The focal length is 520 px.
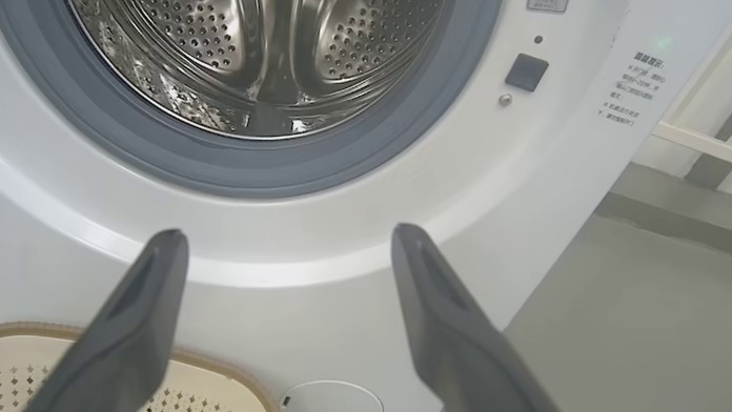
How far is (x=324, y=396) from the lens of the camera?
0.509 meters

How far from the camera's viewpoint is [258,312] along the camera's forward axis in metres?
0.436

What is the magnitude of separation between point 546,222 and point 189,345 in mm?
306

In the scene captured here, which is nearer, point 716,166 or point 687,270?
point 687,270

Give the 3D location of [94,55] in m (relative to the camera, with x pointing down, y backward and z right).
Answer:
(-0.106, -0.343, -0.192)

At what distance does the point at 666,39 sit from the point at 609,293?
2.657 ft

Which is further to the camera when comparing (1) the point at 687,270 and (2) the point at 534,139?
(1) the point at 687,270

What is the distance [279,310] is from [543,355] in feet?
1.715

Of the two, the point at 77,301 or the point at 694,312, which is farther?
the point at 694,312

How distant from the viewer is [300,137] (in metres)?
0.382

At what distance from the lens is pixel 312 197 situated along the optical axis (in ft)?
1.291

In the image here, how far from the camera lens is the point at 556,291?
978mm

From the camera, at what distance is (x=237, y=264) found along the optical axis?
1.381 ft

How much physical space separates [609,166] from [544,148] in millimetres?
47

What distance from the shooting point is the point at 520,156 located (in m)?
0.369

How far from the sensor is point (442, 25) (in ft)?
1.063

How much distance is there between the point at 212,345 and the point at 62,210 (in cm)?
17.1

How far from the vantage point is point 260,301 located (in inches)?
16.86

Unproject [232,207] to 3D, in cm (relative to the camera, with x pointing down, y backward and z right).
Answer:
(0.2, -39.3, -10.1)

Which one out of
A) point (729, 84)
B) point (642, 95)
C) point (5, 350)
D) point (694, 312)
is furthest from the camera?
point (729, 84)

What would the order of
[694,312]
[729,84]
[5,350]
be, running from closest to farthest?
[5,350] → [694,312] → [729,84]

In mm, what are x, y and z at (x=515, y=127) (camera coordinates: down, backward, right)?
(-53, -362, 100)
